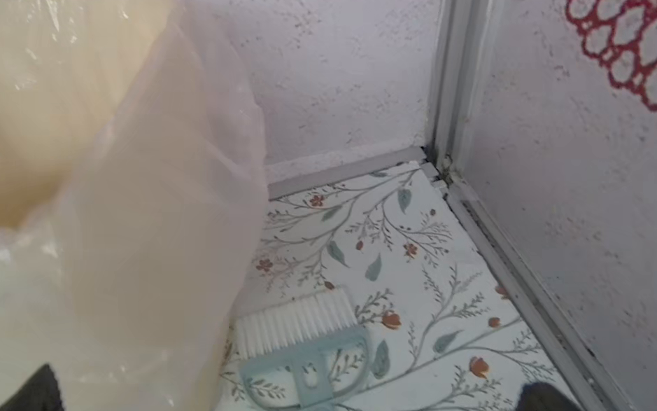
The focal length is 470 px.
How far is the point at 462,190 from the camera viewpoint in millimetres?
574

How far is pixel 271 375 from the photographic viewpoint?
39.8 centimetres

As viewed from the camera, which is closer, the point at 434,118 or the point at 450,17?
the point at 450,17

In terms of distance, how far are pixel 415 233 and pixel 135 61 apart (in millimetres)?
306

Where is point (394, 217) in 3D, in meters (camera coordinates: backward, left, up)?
(-0.501, -0.067, -0.008)

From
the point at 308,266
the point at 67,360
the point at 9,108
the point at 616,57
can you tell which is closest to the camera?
the point at 67,360

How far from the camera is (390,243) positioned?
18.91 inches

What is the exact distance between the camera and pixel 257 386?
39.3 cm

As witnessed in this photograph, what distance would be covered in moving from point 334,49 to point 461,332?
276 mm

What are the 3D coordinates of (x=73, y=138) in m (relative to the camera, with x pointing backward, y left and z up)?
(-0.348, 0.200, 0.050)

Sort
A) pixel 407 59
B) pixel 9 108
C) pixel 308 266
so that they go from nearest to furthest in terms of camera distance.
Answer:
pixel 9 108 < pixel 308 266 < pixel 407 59

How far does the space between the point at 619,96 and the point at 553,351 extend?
0.647 feet

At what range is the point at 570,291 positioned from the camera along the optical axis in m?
0.47

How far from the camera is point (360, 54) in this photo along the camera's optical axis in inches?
19.33

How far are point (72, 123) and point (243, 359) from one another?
22.5 cm

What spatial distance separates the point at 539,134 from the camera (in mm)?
452

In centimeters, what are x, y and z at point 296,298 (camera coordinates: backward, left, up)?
(-44.2, 3.1, -7.7)

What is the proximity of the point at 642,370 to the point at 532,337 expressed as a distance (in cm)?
8.6

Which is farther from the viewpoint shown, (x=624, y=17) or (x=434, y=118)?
(x=434, y=118)

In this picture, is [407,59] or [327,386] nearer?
[327,386]

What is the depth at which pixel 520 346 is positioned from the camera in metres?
0.41

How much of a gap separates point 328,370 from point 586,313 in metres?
0.24

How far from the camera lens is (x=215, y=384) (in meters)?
0.39
